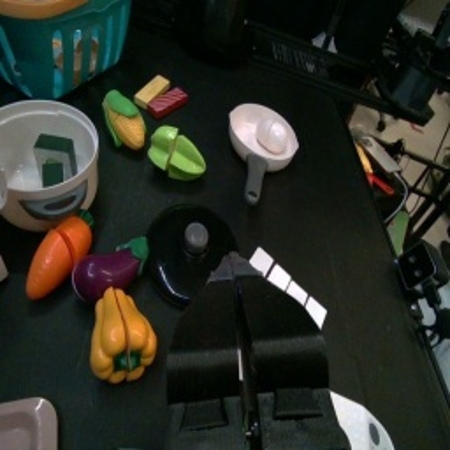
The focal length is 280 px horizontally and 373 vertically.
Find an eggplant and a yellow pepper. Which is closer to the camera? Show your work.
Eggplant: at (109, 269), depth ≈ 25.3 cm
Yellow pepper: at (115, 334), depth ≈ 21.1 cm
Compare the depths: 21.1 < 25.3
Answer: yellow pepper
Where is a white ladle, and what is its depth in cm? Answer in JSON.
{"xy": [261, 132], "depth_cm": 43.9}
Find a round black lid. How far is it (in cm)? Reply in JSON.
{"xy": [188, 252], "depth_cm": 29.9}
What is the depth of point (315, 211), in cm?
41.0
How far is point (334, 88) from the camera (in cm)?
64.2
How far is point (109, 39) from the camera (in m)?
0.441
